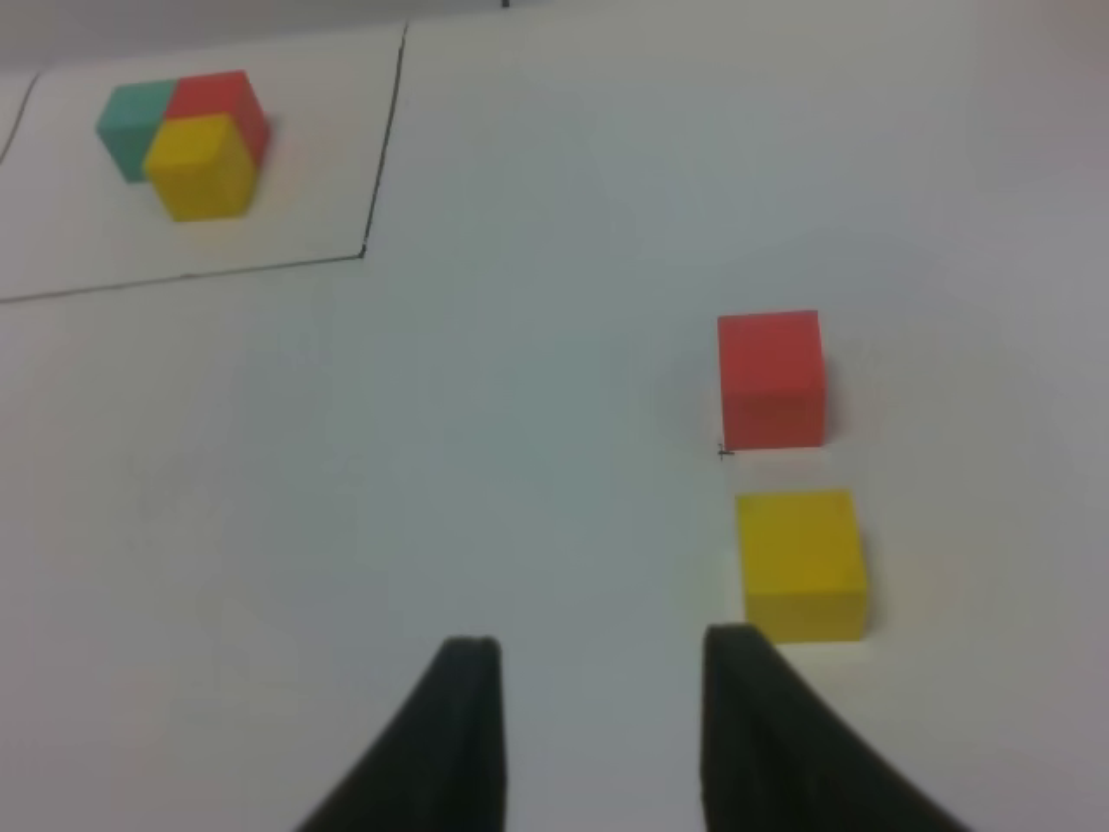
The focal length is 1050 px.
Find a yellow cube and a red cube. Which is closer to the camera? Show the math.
Yellow cube: at (801, 564), depth: about 35.9 cm
Red cube: at (771, 377), depth: about 40.8 cm
Depths: 35.9 < 40.8
Closer: yellow cube
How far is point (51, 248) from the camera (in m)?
0.595
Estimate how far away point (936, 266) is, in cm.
48.5
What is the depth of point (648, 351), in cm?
47.9
